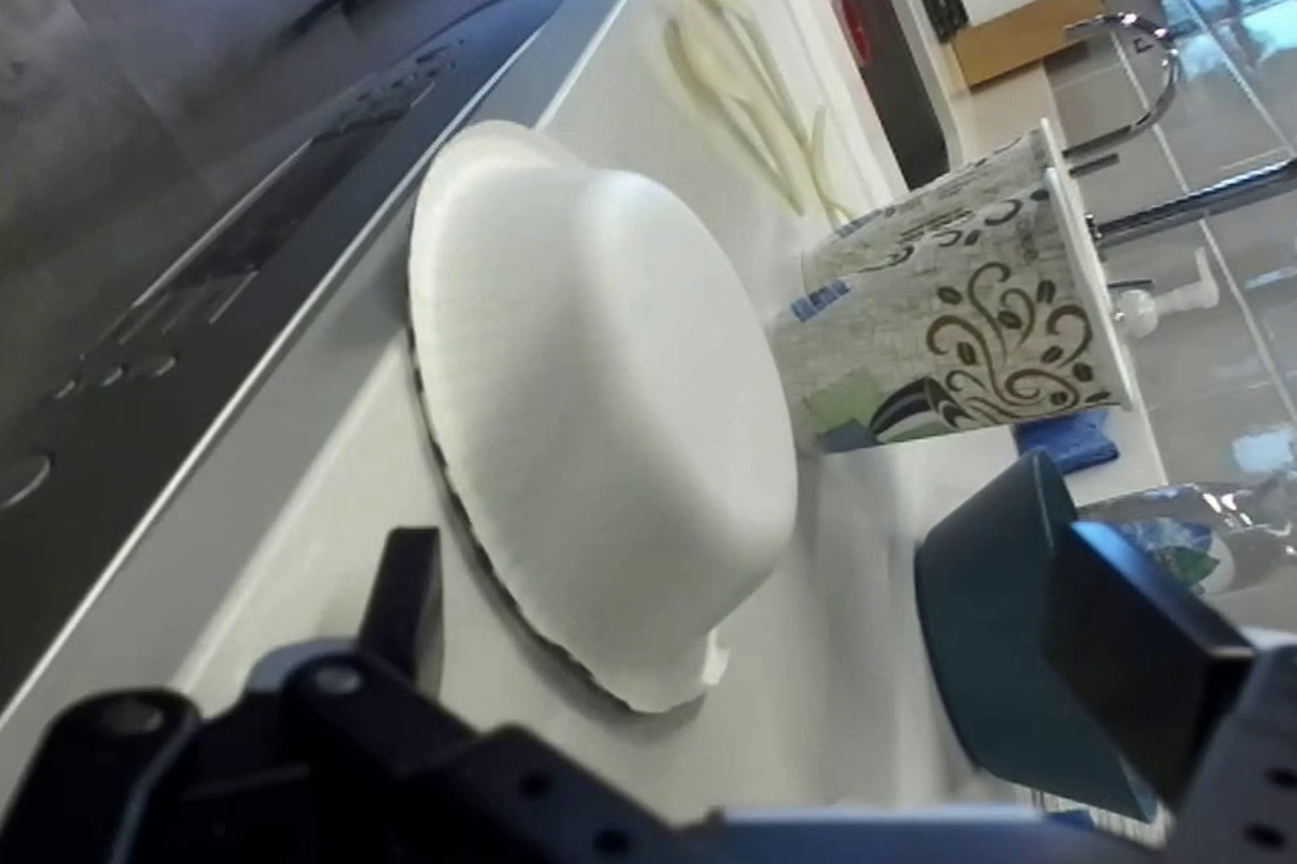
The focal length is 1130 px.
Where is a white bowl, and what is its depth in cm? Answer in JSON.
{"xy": [596, 367], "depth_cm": 22.9}
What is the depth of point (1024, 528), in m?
0.50
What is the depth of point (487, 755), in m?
0.10
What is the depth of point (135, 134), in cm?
129.9
